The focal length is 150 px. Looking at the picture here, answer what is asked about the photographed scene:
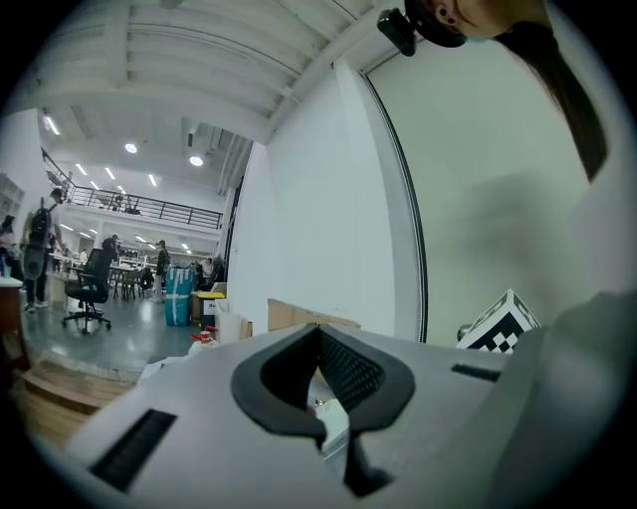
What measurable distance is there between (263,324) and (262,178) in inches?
52.03

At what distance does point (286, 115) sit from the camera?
127.8cm

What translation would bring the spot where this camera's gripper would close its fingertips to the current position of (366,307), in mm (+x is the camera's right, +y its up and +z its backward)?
(112, -83, -232)

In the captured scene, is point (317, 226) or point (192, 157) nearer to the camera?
point (317, 226)

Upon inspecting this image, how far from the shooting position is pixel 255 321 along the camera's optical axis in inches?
38.07

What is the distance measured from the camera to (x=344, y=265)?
1.385ft

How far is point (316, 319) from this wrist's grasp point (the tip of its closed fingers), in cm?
39.4

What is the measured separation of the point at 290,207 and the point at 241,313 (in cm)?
113.8

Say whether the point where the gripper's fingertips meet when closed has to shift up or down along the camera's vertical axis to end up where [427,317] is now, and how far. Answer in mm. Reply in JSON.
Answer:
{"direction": "down", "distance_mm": 154}

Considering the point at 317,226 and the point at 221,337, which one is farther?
the point at 221,337

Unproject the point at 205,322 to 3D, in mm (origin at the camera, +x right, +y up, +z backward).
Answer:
(-1618, -1030, -1757)

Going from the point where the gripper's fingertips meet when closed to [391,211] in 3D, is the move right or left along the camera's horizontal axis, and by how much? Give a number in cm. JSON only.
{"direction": "right", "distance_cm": 17.8}

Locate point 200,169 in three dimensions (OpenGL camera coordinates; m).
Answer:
(-4.524, 3.203, -4.507)

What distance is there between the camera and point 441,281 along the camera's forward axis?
0.38 meters

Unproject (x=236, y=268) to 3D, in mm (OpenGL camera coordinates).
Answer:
(-953, -203, -1637)

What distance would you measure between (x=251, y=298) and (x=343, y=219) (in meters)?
0.98

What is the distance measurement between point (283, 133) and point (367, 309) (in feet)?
5.18

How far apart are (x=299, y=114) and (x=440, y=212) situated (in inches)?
52.01

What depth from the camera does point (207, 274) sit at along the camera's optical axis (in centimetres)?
413.2

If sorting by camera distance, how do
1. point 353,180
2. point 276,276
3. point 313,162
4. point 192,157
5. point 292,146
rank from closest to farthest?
point 353,180 < point 313,162 < point 276,276 < point 292,146 < point 192,157

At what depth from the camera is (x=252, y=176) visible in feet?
6.00

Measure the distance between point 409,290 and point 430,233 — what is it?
21.6 centimetres

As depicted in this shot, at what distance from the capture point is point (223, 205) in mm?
5521

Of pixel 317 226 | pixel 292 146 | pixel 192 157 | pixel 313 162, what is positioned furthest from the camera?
pixel 192 157

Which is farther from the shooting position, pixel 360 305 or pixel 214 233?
pixel 214 233

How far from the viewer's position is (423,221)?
1.452 feet

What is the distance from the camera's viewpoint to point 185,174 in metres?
4.26
